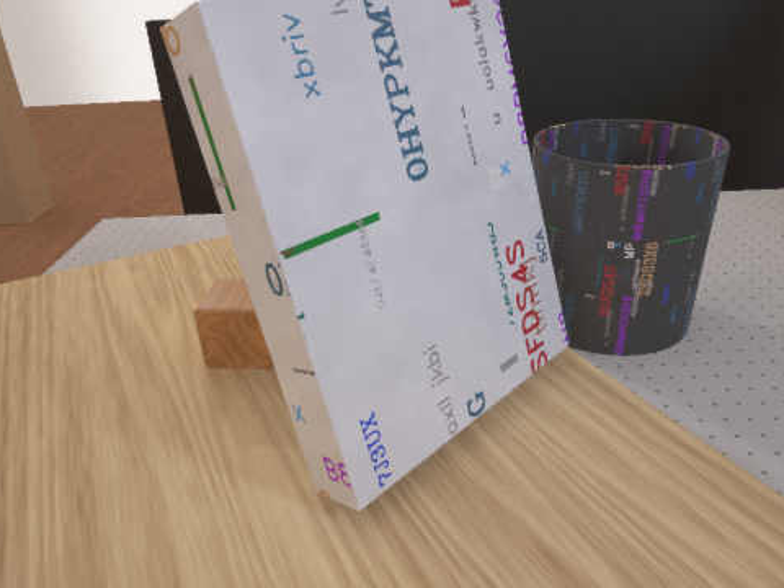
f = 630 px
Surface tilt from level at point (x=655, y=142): 89°
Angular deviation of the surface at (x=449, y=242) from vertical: 18°
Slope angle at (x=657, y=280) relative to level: 89°
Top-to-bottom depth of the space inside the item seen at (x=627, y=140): 10.3 cm
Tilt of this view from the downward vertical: 62°
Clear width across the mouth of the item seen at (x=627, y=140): 9.2 cm
